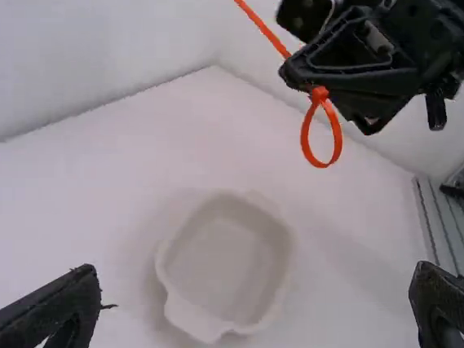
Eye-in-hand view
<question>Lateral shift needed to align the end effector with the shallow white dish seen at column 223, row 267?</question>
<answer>1.6 in left</answer>
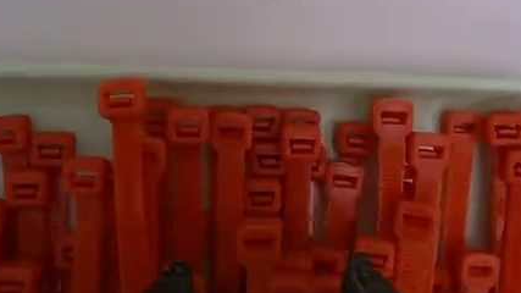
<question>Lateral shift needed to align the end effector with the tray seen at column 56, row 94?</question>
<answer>2.0 in left</answer>
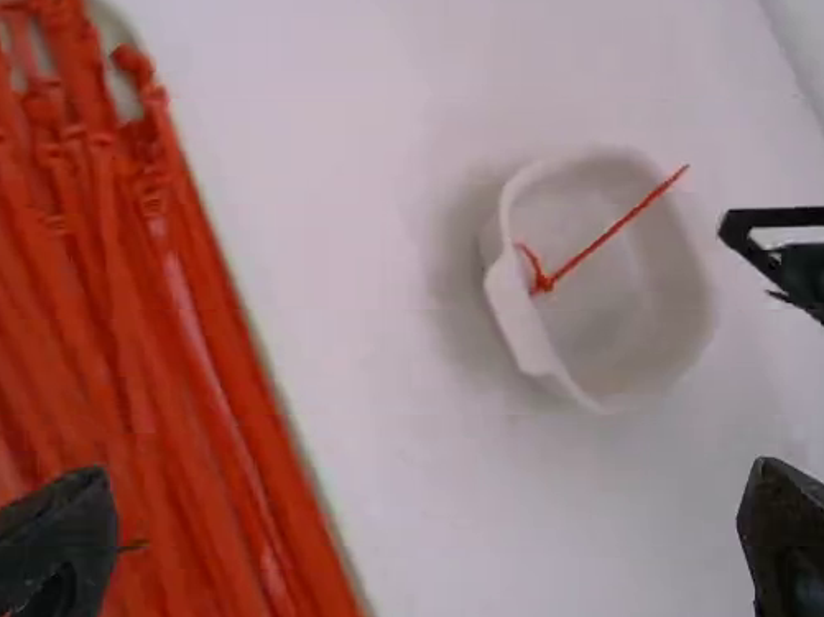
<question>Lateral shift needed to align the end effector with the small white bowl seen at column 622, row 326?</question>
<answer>5.1 in right</answer>
